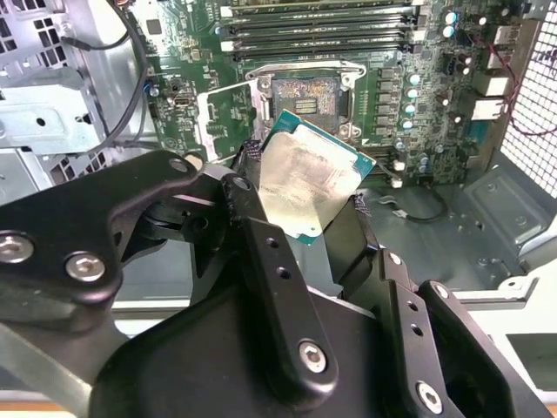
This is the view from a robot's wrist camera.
(1) Estimate, in the real 3D scene, the distance from the point at column 548, row 314 to the point at column 370, row 40.
(A) 24.5 cm
(B) 5.4 cm
(C) 11.5 cm
Solution: A
(2) Work out how far the point at column 487, row 330 is from the camera's viewpoint.
(A) 12.9 cm
(B) 6.5 cm
(C) 25.4 cm
Solution: C
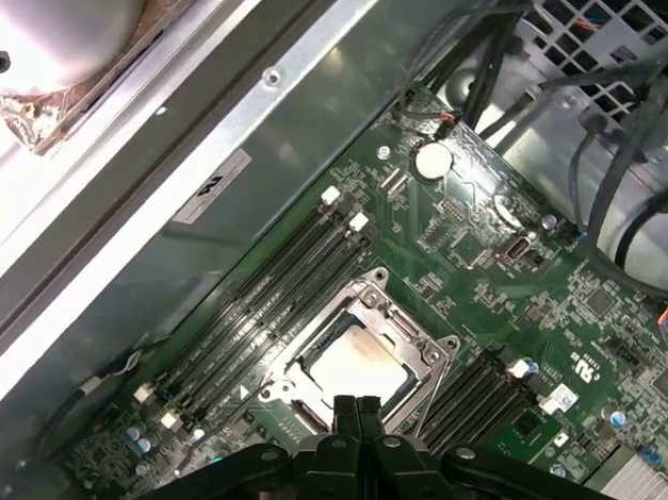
(3) Estimate, in the real 3D scene, the distance from the point at column 411, row 383 to the point at column 555, row 456.
(A) 9.2 cm
(B) 19.3 cm
(C) 4.4 cm
(D) 2.1 cm
Solution: A
(4) Work out how far the point at column 306, row 12 is from the camera's viewpoint.
(A) 33.0 cm
(B) 17.5 cm
(C) 9.2 cm
(D) 62.4 cm
Solution: C
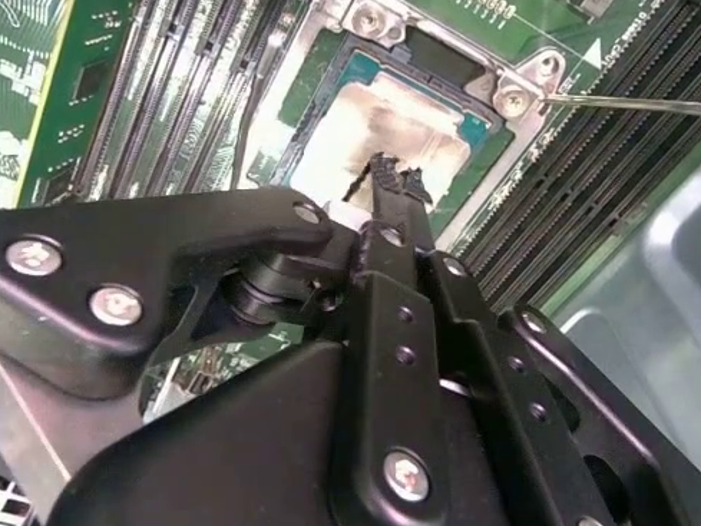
(5) Estimate, in the real 3D scene, the distance from the point at column 268, row 9 to the point at column 396, row 480.
(A) 27.0 cm
(B) 58.4 cm
(C) 12.5 cm
(D) 126.2 cm
Solution: C
(6) Work out how far the point at column 621, row 162 is from the camera's viewpoint.
(A) 10.1 cm
(B) 17.2 cm
(C) 29.5 cm
(D) 50.5 cm
Solution: B
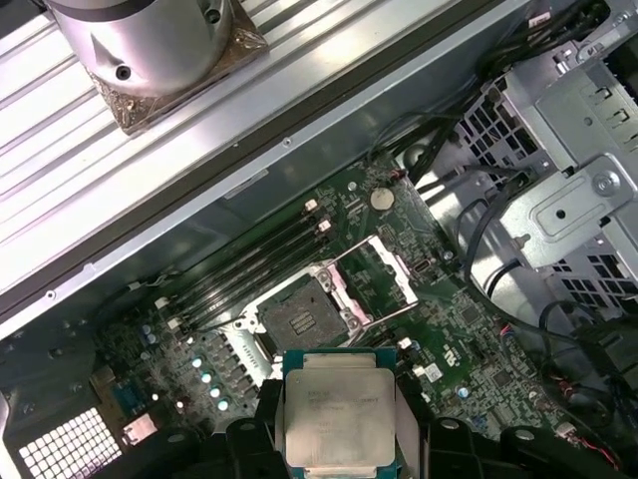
(7) Estimate, in the real 3D scene, the distance from the point at column 349, row 409 to the point at column 505, row 372.
(A) 13.9 cm
(B) 38.3 cm
(C) 23.1 cm
(D) 8.4 cm
Solution: C
(8) Work out how far the point at column 549, row 149 is from the camera's viewpoint.
(A) 55.1 cm
(B) 26.1 cm
(C) 12.3 cm
(D) 5.8 cm
Solution: B
